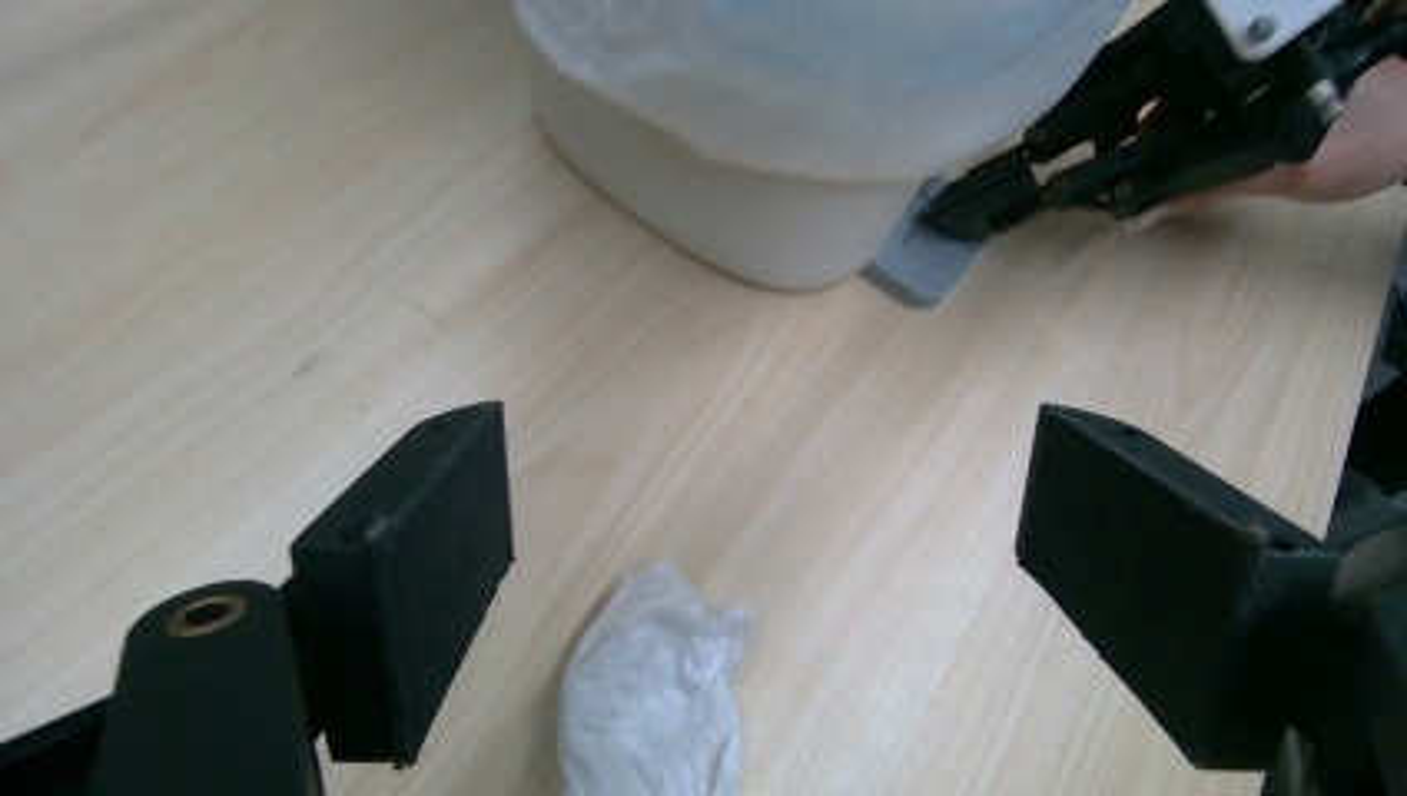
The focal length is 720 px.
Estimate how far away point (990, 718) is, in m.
0.234
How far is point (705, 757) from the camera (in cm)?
20.4
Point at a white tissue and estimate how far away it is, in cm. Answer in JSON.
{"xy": [652, 731], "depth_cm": 20.1}
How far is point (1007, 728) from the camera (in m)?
0.233
